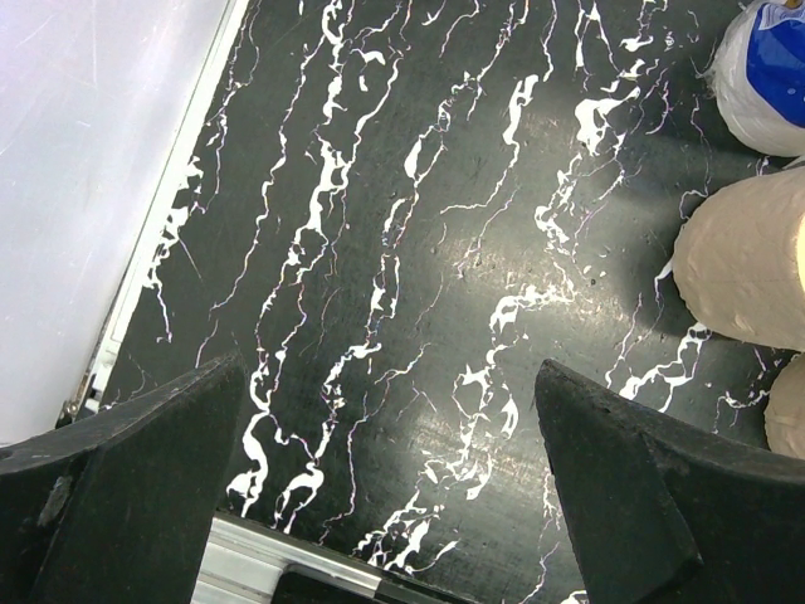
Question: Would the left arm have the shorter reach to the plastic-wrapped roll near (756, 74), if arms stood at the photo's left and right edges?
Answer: no

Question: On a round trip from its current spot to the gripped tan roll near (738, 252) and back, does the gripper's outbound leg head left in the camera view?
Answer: no

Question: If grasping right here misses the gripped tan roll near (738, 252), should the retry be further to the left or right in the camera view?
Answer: right

